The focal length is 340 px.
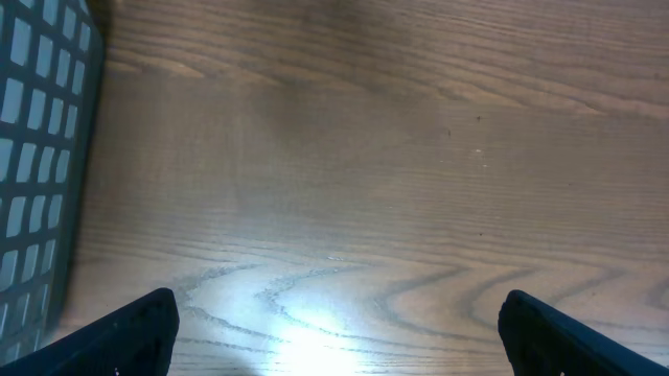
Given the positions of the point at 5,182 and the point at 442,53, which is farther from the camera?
the point at 442,53

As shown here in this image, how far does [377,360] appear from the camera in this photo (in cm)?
35.8

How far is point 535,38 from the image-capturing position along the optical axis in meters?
0.39

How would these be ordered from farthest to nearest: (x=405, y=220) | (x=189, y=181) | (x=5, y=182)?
(x=405, y=220) → (x=189, y=181) → (x=5, y=182)

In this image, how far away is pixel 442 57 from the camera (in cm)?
36.9

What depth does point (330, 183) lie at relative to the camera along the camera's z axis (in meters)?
0.35

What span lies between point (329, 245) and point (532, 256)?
23.2cm

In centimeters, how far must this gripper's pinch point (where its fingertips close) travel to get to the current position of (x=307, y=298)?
26.6

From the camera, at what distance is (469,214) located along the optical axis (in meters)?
0.37

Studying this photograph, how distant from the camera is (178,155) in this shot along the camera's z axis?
33.1 centimetres

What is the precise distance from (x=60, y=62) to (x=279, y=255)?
236 mm

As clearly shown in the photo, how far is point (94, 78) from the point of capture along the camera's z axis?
1.000 feet

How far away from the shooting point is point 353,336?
0.35m

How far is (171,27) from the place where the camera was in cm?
33.1

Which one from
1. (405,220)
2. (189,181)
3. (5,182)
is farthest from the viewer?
(405,220)

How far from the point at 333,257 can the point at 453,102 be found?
21.1 centimetres

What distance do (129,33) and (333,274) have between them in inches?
12.25

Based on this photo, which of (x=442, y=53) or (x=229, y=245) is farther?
(x=442, y=53)

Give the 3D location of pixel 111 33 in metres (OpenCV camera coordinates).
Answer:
(-0.217, -0.149, 0.323)

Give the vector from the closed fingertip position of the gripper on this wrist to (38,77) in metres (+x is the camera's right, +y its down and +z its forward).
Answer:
(-0.196, -0.107, 0.127)

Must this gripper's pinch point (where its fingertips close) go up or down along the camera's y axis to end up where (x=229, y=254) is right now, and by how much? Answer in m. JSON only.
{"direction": "down", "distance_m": 0.032}

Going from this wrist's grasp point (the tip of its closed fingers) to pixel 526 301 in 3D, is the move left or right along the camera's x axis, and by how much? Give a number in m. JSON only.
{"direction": "right", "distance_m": 0.048}

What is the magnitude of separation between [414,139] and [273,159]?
0.493 ft

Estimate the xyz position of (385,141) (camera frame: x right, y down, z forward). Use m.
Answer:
(0.051, -0.050, 0.360)

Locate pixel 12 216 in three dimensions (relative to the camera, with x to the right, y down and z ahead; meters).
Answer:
(-0.210, 0.018, 0.217)

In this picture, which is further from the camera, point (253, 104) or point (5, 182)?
point (253, 104)

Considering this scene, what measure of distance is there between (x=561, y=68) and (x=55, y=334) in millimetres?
597
